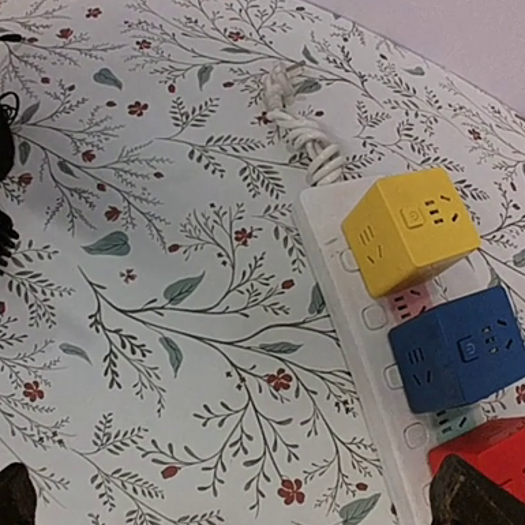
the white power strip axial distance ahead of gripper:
13.0 cm.
